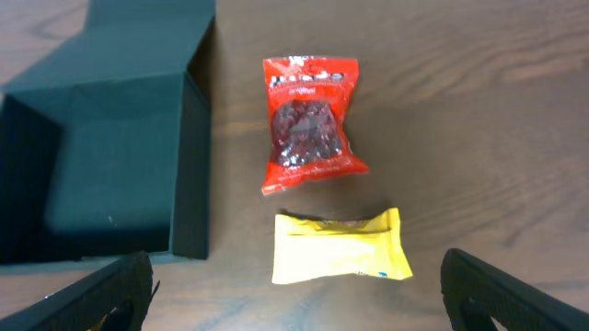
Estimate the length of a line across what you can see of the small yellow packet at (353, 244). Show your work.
Physical span ≈ 12.0 cm
Edge pixels: (275, 248), (400, 243)
Span in pixels = √((400 - 275)² + (248 - 243)²) = 125 px
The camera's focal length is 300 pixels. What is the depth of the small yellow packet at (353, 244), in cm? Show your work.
Distance = focal length · physical span / span in pixels = 300 · 12.0 / 125 = 28.8 cm
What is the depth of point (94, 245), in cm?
32.2
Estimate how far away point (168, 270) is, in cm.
30.8
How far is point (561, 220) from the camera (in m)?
0.30
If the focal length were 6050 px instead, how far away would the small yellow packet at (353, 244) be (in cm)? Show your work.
Distance = focal length · physical span / span in pixels = 6050 · 12.0 / 125 = 580.8 cm
